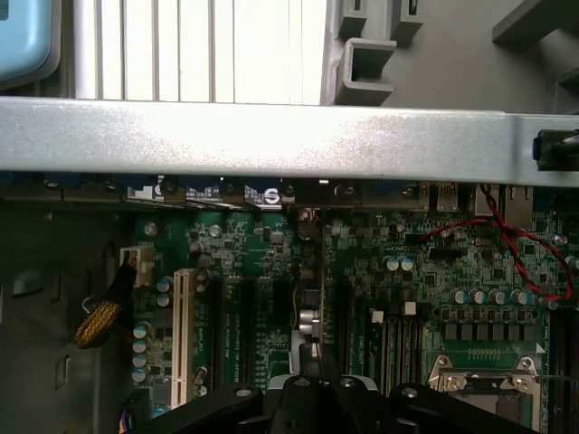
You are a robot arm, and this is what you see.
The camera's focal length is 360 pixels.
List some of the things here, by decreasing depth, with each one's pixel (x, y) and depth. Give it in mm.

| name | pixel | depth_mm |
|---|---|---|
| green motherboard | [452, 313] | 233 |
| black memory slot | [248, 287] | 231 |
| cylindrical capacitor | [457, 296] | 231 |
| cylindrical capacitor | [517, 297] | 230 |
| cylindrical capacitor | [550, 305] | 229 |
| cylindrical capacitor | [477, 296] | 229 |
| gray plastic bracket | [360, 67] | 229 |
| cylindrical capacitor | [497, 297] | 228 |
| cylindrical capacitor | [391, 263] | 227 |
| cylindrical capacitor | [406, 264] | 226 |
| cylindrical capacitor | [162, 299] | 225 |
| cylindrical capacitor | [165, 285] | 225 |
| cylindrical capacitor | [138, 374] | 224 |
| cylindrical capacitor | [142, 328] | 224 |
| cylindrical capacitor | [139, 360] | 223 |
| cylindrical capacitor | [139, 345] | 223 |
| white PCI slot | [182, 388] | 220 |
| blue plastic object | [30, 30] | 209 |
| silver metal bar | [36, 134] | 80 |

